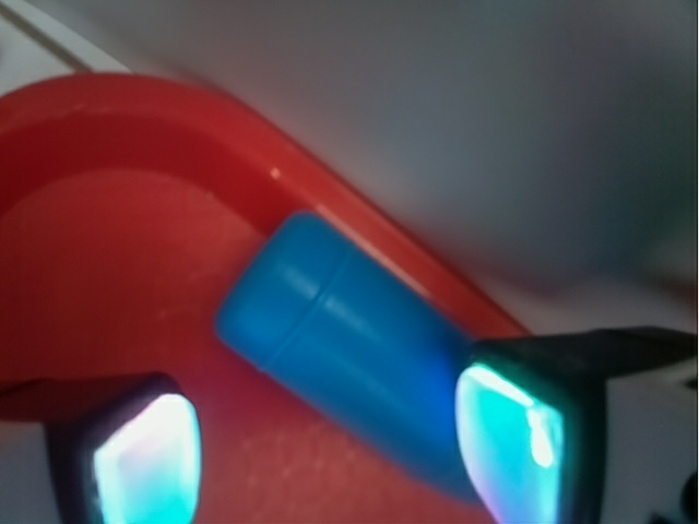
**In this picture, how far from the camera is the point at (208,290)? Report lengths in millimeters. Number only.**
96

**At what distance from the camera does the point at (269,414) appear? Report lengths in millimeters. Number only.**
95

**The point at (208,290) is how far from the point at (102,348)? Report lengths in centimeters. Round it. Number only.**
3

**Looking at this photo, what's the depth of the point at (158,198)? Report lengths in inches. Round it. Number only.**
4

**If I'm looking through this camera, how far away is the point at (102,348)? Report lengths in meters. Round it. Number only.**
0.09

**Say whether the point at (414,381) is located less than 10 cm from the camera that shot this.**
yes

